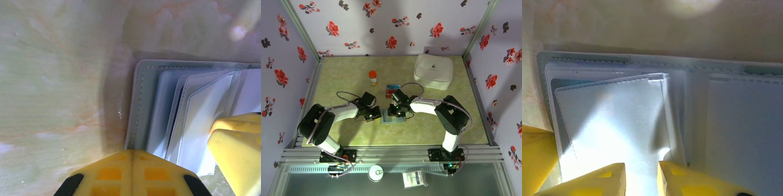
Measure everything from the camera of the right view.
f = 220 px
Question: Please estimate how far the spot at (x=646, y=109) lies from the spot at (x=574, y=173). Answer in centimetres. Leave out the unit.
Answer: 7.0

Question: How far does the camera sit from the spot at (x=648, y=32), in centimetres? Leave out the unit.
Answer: 8.5

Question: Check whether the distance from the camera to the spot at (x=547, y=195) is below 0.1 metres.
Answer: yes

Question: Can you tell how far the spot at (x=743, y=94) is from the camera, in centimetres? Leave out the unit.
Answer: 7.6

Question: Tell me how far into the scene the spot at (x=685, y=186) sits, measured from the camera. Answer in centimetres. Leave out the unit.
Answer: 7.2

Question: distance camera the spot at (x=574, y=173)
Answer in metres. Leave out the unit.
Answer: 0.130

